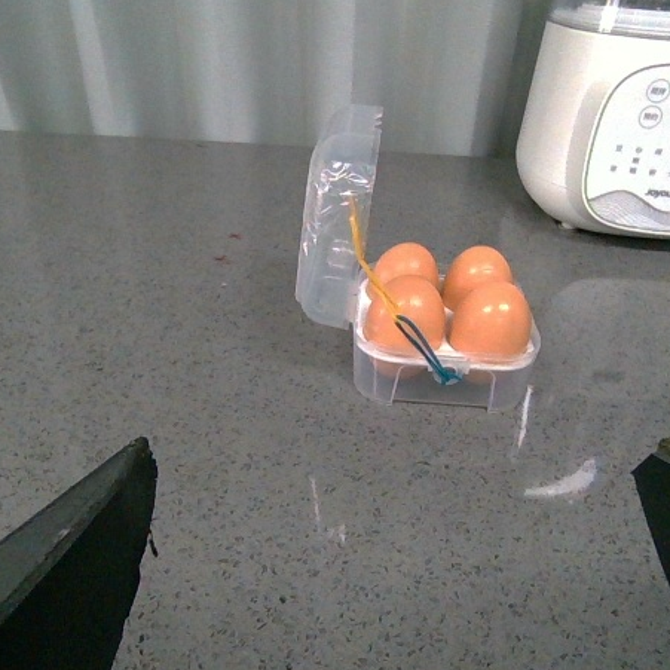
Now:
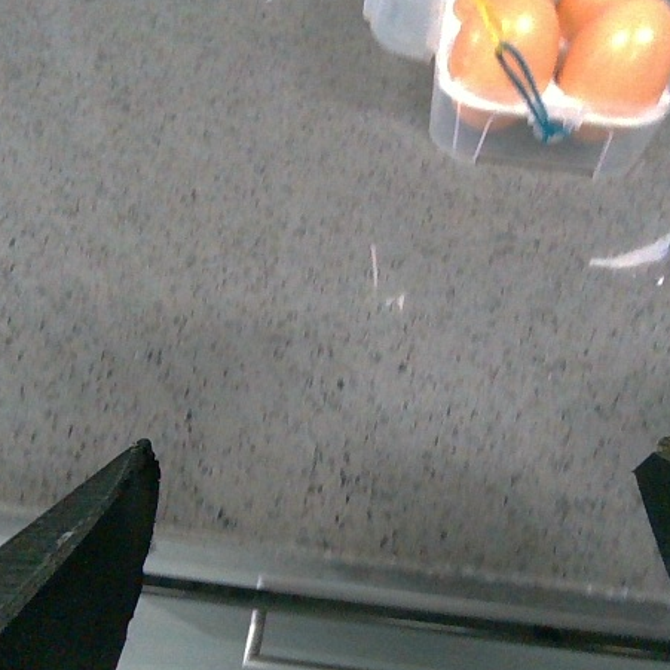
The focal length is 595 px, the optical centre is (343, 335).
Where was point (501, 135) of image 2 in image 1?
[410, 382]
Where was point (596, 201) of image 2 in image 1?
[493, 430]
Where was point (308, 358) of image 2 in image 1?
[253, 578]
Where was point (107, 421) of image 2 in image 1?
hidden
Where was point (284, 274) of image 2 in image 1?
[232, 503]
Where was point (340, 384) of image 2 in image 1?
[282, 599]
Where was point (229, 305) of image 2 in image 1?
[183, 533]
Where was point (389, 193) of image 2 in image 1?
[322, 432]
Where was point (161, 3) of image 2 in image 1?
[134, 289]
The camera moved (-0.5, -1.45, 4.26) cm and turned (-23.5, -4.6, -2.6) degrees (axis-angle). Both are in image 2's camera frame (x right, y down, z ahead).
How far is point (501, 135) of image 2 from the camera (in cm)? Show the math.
Match in image 1: (410, 382)
Lens distortion: small
Corrected for the turn = (410, 382) rotated by (23.5, 4.6, 2.6) degrees = (468, 134)
Shift in x = 468 - 501 = -33 px
Pixels from centre = 468 - 343 = 125 px
Depth = (focal length × move right - pixels from centre × move ahead) / shift = (595 × (-0.5) - 125 × 4.26) / (-33) = (-297.5 - 532.5) / (-33) = -830 / (-33) = 25.2 cm
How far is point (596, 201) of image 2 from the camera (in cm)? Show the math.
Match in image 1: (493, 430)
Lens distortion: small
Corrected for the turn = (493, 430) rotated by (23.5, 4.6, 2.6) degrees = (550, 189)
Shift in x = 550 - 596 = -46 px
Pixels from centre = 550 - 343 = 207 px
Depth = (focal length × move right - pixels from centre × move ahead) / shift = (595 × (-0.5) - 207 × 4.26) / (-46) = (-297.5 - 881.82) / (-46) = -1179.32 / (-46) = 25.6 cm
